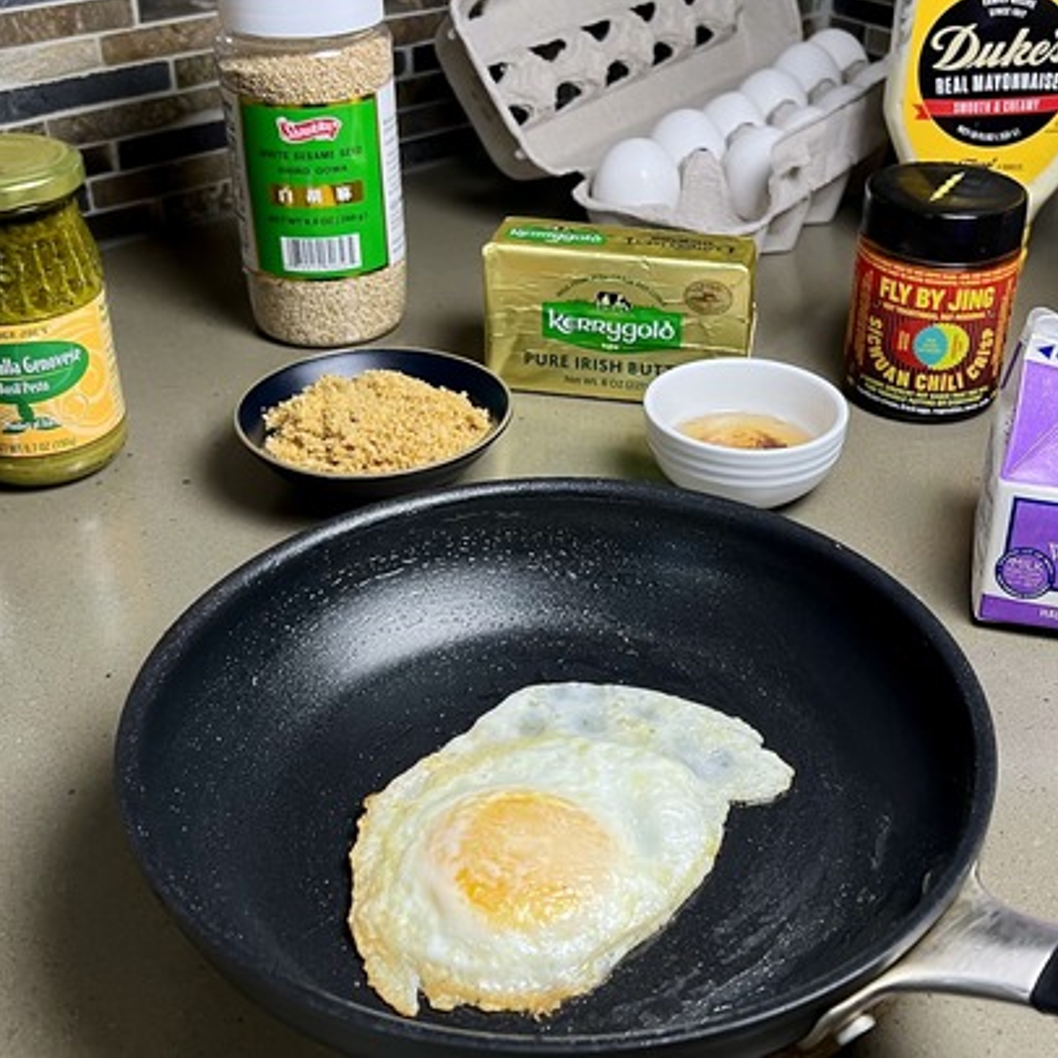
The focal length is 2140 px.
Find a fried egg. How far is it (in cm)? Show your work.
Pixel: (545, 845)
Opposite edges: (363, 955), (749, 725)
Span in the image = √((749 − 363)² + (955 − 725)²) = 449 px
Real span ≈ 13.8 cm
Distance from the camera = focal length × real span ÷ span in the image = 2140 × 13.8 ÷ 449 = 65.8 cm
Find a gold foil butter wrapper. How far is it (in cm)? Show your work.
Pixel: (613, 303)
Opposite edges: (488, 311), (754, 295)
Span in the image = √((754 − 488)² + (311 − 295)²) = 266 px
Real span ≈ 11.0 cm
Distance from the camera = focal length × real span ÷ span in the image = 2140 × 11.0 ÷ 266 = 88.5 cm
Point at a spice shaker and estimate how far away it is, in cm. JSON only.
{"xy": [314, 139], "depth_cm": 87.7}
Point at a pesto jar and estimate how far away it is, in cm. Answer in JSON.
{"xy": [19, 308], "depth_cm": 78.1}
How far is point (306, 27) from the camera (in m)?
0.859
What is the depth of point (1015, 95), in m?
0.977
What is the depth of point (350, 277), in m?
0.918
